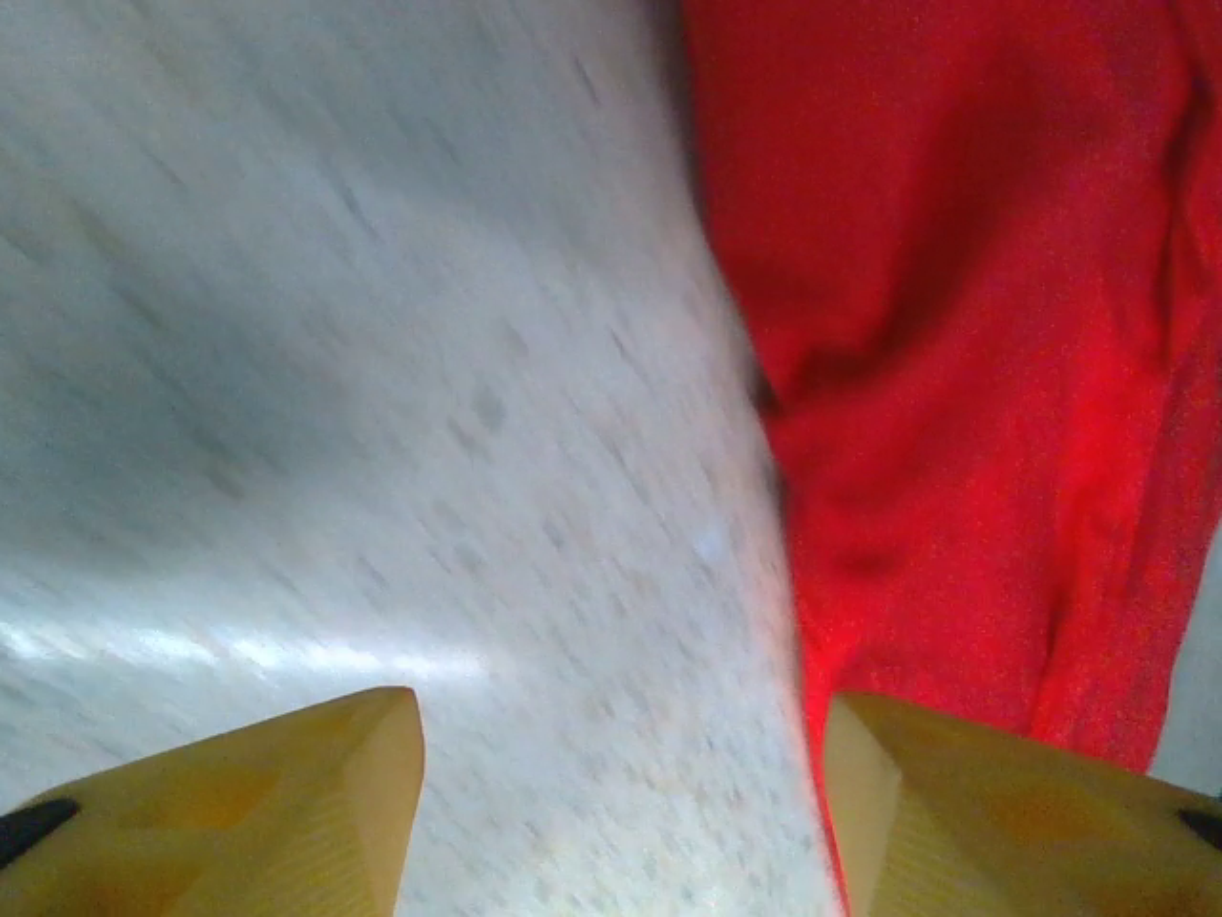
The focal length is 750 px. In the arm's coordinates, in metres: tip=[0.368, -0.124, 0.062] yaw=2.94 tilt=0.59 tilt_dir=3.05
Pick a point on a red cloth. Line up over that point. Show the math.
Red cloth: at (965, 191)
Where the gripper would land: (467, 557)
Error right in the image ≈ 0.104 m
Error up in the image ≈ 0.058 m
Image right, in the arm's axes = (cos(yaw), sin(yaw)) = (cos(2.94), sin(2.94)) = (-0.980, 0.200)
Image up, in the arm's axes = (-sin(yaw), cos(yaw)) = (-0.200, -0.980)
Move = error right · image right + error up · image up = 0.104 · (-0.980, 0.200) + 0.058 · (-0.200, -0.980) = (-0.114, -0.036) m
Target = tip + move = (0.368, -0.124) + (-0.114, -0.036) = (0.254, -0.160) m
Distance to move = √((-0.114)² + (-0.036)²) = 0.120 m
Already lined up (within 0.02 m)? 0.120 ≥ 0.02, so no
